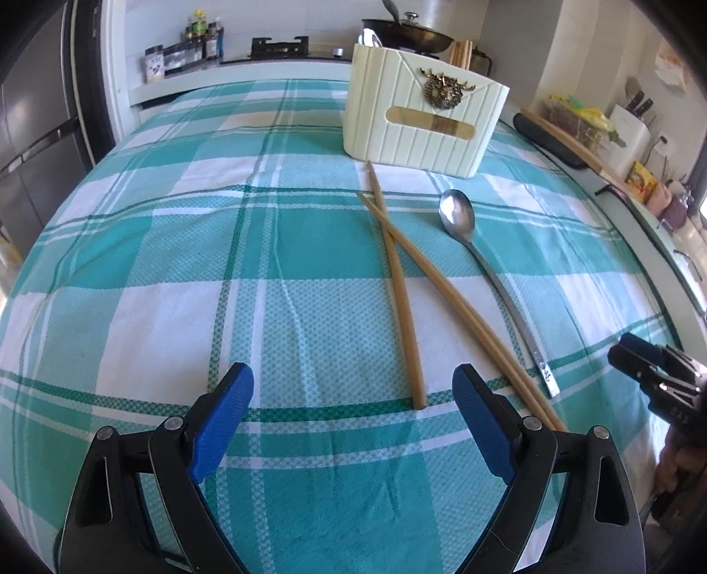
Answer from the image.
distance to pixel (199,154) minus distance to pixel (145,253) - 0.090 meters
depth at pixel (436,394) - 0.127 meters
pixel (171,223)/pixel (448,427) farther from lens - pixel (171,223)
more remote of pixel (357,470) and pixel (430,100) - pixel (430,100)
